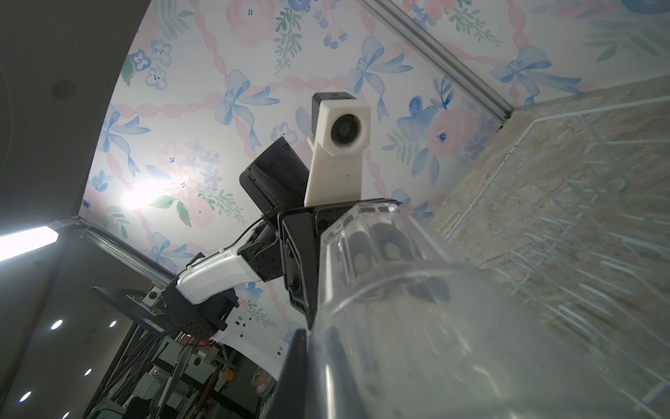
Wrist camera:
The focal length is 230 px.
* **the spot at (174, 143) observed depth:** 70.8 cm
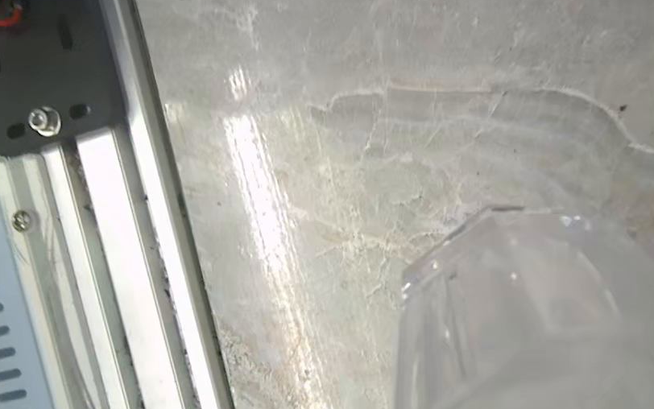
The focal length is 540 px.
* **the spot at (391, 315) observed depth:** 25.4 cm
